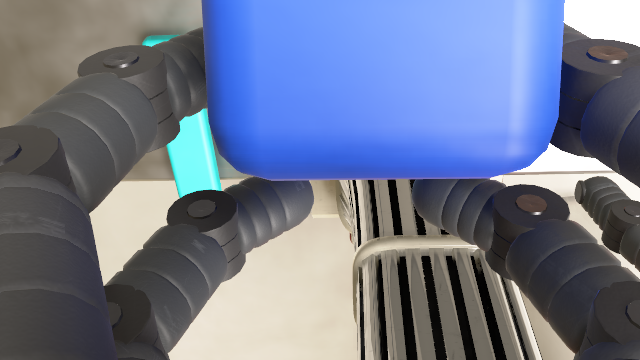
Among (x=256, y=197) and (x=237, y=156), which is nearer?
(x=237, y=156)

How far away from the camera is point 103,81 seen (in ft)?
0.323

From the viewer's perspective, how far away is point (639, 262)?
0.693 ft

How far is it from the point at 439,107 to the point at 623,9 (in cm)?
42.4

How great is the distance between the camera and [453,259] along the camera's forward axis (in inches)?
33.96

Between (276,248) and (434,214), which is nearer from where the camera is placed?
(434,214)

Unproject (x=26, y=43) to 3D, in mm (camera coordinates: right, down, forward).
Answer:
(-240, -112, 462)

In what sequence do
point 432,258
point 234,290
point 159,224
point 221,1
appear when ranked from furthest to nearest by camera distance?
point 234,290 → point 159,224 → point 432,258 → point 221,1

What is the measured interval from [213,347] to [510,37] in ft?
6.893

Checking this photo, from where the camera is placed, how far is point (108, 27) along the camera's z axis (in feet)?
1.481

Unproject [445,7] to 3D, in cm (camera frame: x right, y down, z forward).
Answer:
(1.7, -2.3, 7.7)

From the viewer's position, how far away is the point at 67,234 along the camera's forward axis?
69mm

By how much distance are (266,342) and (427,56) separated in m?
2.033

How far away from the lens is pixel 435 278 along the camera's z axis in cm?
82.4

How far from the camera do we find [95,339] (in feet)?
0.189

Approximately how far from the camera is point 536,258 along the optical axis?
0.114 metres

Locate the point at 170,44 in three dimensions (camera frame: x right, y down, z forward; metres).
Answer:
(-0.030, -0.027, 0.113)

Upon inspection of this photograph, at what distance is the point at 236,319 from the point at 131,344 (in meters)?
1.919

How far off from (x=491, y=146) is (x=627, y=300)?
0.044 meters

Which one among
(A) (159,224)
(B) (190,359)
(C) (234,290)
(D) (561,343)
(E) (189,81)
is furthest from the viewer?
(B) (190,359)

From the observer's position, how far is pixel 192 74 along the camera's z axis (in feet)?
0.365

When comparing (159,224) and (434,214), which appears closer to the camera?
(434,214)
